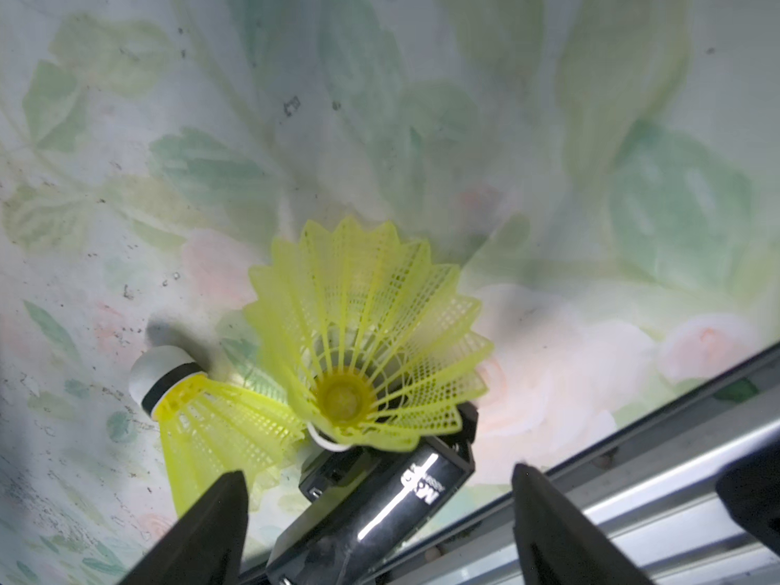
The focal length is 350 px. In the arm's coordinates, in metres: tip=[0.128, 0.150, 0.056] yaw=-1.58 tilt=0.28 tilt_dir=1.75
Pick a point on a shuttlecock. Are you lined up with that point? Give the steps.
Shuttlecock: at (342, 357)
Spot straight below the gripper: (394, 398)
Offset right in the image ≈ -0.020 m
Offset up in the image ≈ 0.010 m
Image right, in the arm's axes = (cos(yaw), sin(yaw)) = (cos(-1.58), sin(-1.58)) = (-0.009, -1.000)
Image up, in the arm's axes = (-sin(yaw), cos(yaw)) = (1.000, -0.009)
Move = offset right × image right + offset up × image up = -0.020 × (-0.009, -1.000) + 0.010 × (1.000, -0.009) = (0.010, 0.020) m
Goal = tip + move = (0.128, 0.150) + (0.010, 0.020) = (0.138, 0.170) m
Length of the move = √(0.010² + 0.020²) = 0.022 m
Lined up (within 0.02 m)? 0.022 ≥ 0.02, so no
